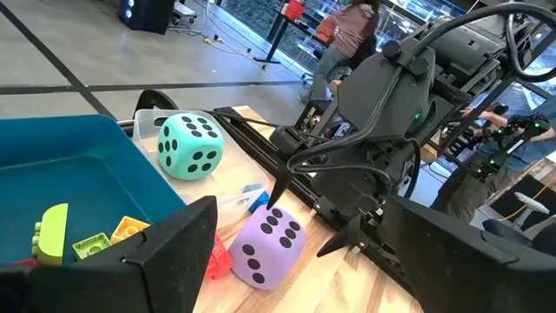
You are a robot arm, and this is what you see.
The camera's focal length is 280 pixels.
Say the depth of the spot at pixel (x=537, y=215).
208.7 centimetres.
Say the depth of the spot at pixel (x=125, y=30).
297.9 centimetres.
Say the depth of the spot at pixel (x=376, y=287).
49.0 centimetres.
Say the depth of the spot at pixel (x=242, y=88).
327.1 centimetres.
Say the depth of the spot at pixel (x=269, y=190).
56.0 centimetres.
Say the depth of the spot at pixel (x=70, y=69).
201.7 centimetres.
